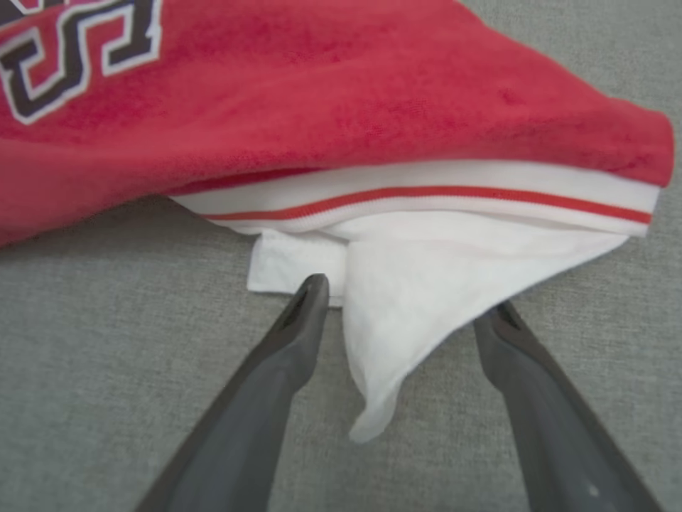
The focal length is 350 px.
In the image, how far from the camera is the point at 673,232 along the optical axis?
0.363 ft

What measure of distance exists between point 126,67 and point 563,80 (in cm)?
12.7

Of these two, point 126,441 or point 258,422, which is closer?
point 258,422

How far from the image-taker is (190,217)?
0.454ft

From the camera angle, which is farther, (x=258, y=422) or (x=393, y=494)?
(x=393, y=494)

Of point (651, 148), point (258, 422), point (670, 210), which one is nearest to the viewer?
point (258, 422)

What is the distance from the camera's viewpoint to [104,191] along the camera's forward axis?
101mm

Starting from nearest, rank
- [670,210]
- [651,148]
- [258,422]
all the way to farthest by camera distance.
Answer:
1. [258,422]
2. [651,148]
3. [670,210]

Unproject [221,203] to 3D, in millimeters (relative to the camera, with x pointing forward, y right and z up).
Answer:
(109, -35, 16)

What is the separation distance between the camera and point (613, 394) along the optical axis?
0.314 ft

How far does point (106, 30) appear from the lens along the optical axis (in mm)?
107

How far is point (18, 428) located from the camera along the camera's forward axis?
12.3 cm

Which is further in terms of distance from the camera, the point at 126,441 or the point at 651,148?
the point at 126,441

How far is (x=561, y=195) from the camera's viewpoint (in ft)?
0.323

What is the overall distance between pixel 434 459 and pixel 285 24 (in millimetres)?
130

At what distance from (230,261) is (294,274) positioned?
0.029 metres

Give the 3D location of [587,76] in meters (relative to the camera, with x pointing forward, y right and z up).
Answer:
(0.146, 0.112, 0.082)

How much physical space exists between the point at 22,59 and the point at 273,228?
9.9 centimetres

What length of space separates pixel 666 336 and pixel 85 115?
0.651 ft

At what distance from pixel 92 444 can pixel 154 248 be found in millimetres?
66

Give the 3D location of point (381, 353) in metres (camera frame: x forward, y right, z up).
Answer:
(0.086, 0.010, -0.024)

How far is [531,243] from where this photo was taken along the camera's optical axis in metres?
0.100

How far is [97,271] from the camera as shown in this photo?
0.136 metres
